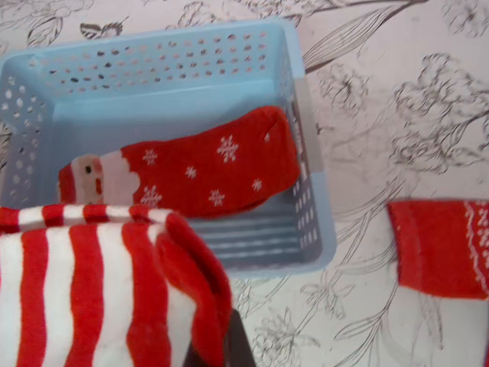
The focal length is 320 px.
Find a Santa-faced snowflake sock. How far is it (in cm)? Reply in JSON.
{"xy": [214, 173], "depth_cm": 31.1}
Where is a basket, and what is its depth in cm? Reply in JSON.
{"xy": [101, 95], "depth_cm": 37.5}
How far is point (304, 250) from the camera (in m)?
0.267
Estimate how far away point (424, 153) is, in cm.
32.2
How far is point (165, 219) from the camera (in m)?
0.119
